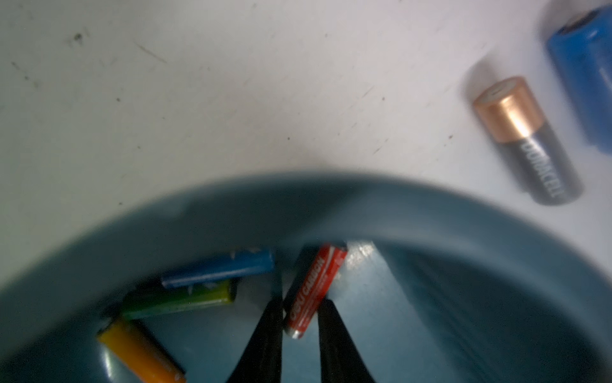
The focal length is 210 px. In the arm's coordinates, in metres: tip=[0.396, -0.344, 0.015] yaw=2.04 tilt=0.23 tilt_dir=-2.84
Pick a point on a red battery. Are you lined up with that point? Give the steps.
Red battery: pixel (312, 288)
Where the gripper would land: (303, 310)
Gap right in the picture ≈ 0.003 m
Gap up in the picture ≈ 0.013 m
Picture right, in the arm's axes = (cos(yaw), sin(yaw)) = (cos(2.04), sin(2.04)) = (-0.452, 0.892)
Picture up, in the arm's axes = (-sin(yaw), cos(yaw)) = (-0.892, -0.452)
Move = gap right × picture right + gap up × picture up = 0.003 × (-0.452, 0.892) + 0.013 × (-0.892, -0.452) = (-0.013, -0.003) m
New position = tip + move = (0.396, -0.344) + (-0.013, -0.003) = (0.383, -0.347) m
Distance to move = √((-0.013)² + (-0.003)²) = 0.013 m
Lined up (within 0.02 m)? 0.013 < 0.02, so yes
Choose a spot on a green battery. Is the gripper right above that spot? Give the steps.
Green battery: pixel (178, 300)
Where the gripper would land: (303, 310)
Gap right in the picture ≈ -0.049 m
Gap up in the picture ≈ 0.011 m
Picture right, in the arm's axes = (cos(yaw), sin(yaw)) = (cos(2.04), sin(2.04)) = (-0.452, 0.892)
Picture up, in the arm's axes = (-sin(yaw), cos(yaw)) = (-0.892, -0.452)
Move = gap right × picture right + gap up × picture up = -0.049 × (-0.452, 0.892) + 0.011 × (-0.892, -0.452) = (0.012, -0.049) m
New position = tip + move = (0.396, -0.344) + (0.012, -0.049) = (0.408, -0.393) m
Distance to move = √(0.012² + (-0.049)²) = 0.050 m
Lined up (within 0.02 m)? 0.050 ≥ 0.02, so no
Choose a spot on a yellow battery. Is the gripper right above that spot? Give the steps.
Yellow battery: pixel (139, 351)
Where the gripper would land: (303, 310)
Gap right in the picture ≈ -0.071 m
Gap up in the picture ≈ -0.014 m
Picture right, in the arm's axes = (cos(yaw), sin(yaw)) = (cos(2.04), sin(2.04)) = (-0.452, 0.892)
Picture up, in the arm's axes = (-sin(yaw), cos(yaw)) = (-0.892, -0.452)
Move = gap right × picture right + gap up × picture up = -0.071 × (-0.452, 0.892) + (-0.014) × (-0.892, -0.452) = (0.045, -0.057) m
New position = tip + move = (0.396, -0.344) + (0.045, -0.057) = (0.441, -0.401) m
Distance to move = √(0.045² + (-0.057)²) = 0.073 m
Lined up (within 0.02 m)? 0.073 ≥ 0.02, so no
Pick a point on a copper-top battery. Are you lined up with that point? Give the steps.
Copper-top battery: pixel (526, 139)
Where the gripper would land: (303, 310)
Gap right in the picture ≈ 0.077 m
Gap up in the picture ≈ 0.068 m
Picture right, in the arm's axes = (cos(yaw), sin(yaw)) = (cos(2.04), sin(2.04)) = (-0.452, 0.892)
Picture up, in the arm's axes = (-sin(yaw), cos(yaw)) = (-0.892, -0.452)
Move = gap right × picture right + gap up × picture up = 0.077 × (-0.452, 0.892) + 0.068 × (-0.892, -0.452) = (-0.095, 0.038) m
New position = tip + move = (0.396, -0.344) + (-0.095, 0.038) = (0.301, -0.306) m
Distance to move = √((-0.095)² + 0.038²) = 0.102 m
Lined up (within 0.02 m)? 0.102 ≥ 0.02, so no
